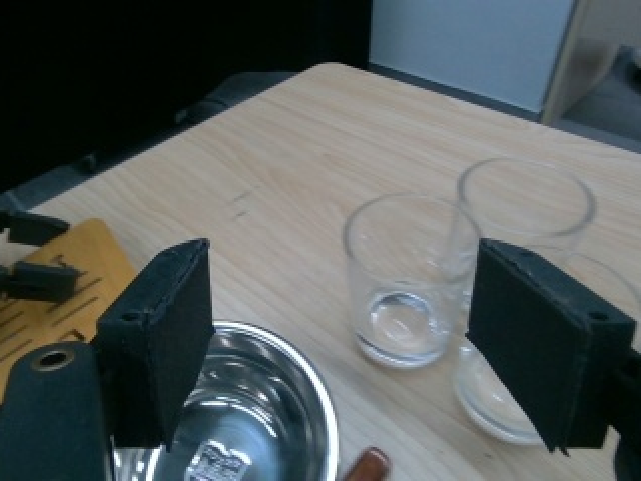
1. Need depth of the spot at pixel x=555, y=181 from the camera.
26.6 cm
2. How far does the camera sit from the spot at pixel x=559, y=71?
137.3 cm
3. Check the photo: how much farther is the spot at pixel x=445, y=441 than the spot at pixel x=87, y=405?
18.4 cm
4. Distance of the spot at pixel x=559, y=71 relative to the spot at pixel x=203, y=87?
119.9 cm
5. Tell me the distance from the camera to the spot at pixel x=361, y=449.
23.7 cm
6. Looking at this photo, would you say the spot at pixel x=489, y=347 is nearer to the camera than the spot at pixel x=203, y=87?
Yes
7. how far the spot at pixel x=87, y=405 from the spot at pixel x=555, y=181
27.9 cm
